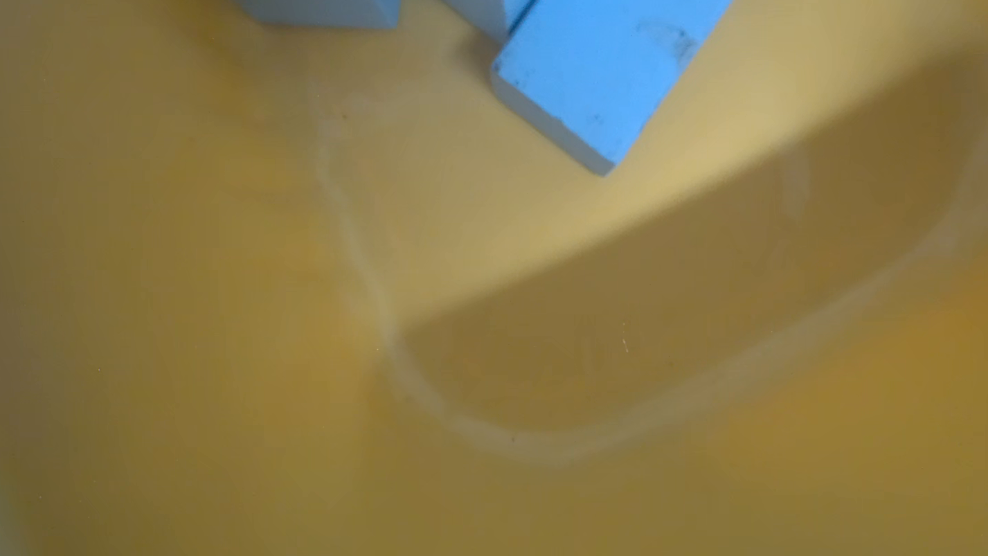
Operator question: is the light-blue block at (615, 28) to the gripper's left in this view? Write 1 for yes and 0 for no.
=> 0
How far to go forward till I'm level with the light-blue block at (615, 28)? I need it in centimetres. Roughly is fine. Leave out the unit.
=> 3
